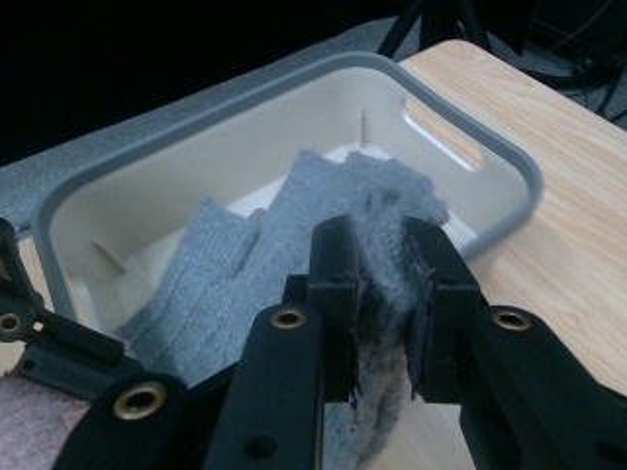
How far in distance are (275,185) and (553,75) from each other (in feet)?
4.567

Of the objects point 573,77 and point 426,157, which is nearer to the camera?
point 426,157

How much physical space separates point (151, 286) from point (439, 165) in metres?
0.235

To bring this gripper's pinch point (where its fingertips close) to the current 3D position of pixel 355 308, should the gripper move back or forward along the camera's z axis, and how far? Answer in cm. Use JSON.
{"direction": "back", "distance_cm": 3.3}

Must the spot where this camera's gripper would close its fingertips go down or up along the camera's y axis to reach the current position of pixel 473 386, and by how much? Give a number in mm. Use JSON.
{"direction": "down", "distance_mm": 20}

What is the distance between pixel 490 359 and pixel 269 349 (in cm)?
3.3

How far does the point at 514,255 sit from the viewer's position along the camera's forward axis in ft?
1.015

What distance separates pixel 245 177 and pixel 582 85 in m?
1.417

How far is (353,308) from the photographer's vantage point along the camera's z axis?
7.7 cm

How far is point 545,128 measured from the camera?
1.264 ft

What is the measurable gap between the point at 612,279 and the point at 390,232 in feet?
0.902

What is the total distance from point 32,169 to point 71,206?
47.80 inches

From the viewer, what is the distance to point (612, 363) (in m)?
0.257

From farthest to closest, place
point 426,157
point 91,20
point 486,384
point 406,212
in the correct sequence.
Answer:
1. point 91,20
2. point 426,157
3. point 406,212
4. point 486,384

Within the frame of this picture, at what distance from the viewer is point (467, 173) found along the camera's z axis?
29.6 centimetres

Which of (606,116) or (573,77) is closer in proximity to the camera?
(606,116)

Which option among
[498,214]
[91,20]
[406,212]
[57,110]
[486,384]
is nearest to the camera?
[486,384]

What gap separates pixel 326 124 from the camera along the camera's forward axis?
362mm

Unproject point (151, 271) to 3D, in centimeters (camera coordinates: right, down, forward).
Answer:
(-12.3, 2.8, 33.2)

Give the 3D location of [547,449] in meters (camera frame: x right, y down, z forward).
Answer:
(0.027, 0.025, 0.047)

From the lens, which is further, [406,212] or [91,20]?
[91,20]

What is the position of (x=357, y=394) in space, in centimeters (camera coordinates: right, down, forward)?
(0.9, 3.2, 8.5)

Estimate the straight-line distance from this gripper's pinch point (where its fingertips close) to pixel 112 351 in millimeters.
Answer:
73

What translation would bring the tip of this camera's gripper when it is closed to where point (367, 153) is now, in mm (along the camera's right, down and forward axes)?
(35, -80, 273)

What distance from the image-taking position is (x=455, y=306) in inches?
2.93

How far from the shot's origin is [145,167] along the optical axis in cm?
29.9

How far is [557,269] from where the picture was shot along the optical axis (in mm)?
299
